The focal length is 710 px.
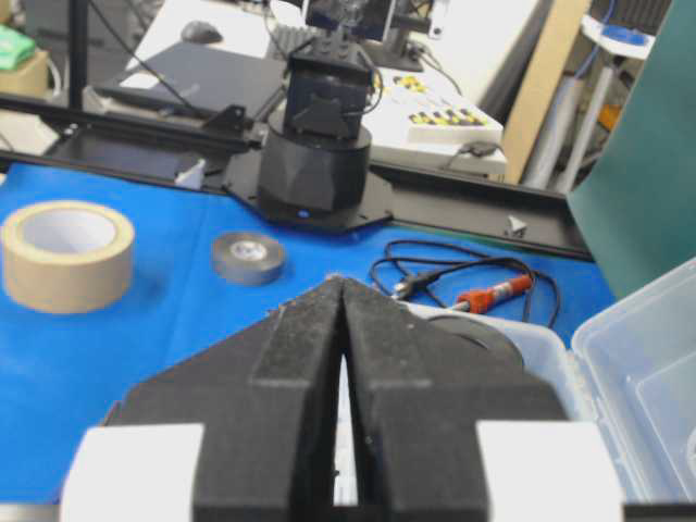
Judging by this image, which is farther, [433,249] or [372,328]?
[433,249]

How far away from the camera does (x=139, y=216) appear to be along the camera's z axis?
734 mm

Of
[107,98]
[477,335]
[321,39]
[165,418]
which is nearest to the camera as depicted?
[165,418]

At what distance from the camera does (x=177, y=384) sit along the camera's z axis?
98 mm

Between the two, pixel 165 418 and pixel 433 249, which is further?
pixel 433 249

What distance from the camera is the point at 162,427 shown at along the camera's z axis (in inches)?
3.39

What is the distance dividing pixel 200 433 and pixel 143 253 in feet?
2.03

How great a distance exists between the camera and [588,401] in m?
0.47

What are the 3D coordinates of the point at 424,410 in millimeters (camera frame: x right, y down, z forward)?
(10, 18, 89)

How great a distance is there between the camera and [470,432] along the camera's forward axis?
84mm

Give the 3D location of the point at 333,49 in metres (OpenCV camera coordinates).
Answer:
(-0.010, -0.223, 0.712)

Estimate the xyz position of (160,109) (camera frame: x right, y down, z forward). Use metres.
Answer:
(-0.269, -0.238, 1.038)

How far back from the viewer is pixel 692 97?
2.001 feet

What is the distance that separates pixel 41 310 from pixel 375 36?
380 mm

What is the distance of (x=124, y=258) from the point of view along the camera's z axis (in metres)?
0.60

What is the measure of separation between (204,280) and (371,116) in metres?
0.57

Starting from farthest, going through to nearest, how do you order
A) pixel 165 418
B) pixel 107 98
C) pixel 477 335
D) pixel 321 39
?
pixel 107 98 → pixel 321 39 → pixel 477 335 → pixel 165 418

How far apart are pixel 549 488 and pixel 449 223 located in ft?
2.45

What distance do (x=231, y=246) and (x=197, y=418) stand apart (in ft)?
1.95

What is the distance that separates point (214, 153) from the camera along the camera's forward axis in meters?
0.90

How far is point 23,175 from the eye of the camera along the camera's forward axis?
78.2cm

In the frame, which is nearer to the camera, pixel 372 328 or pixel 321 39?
pixel 372 328

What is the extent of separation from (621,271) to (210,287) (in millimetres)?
390
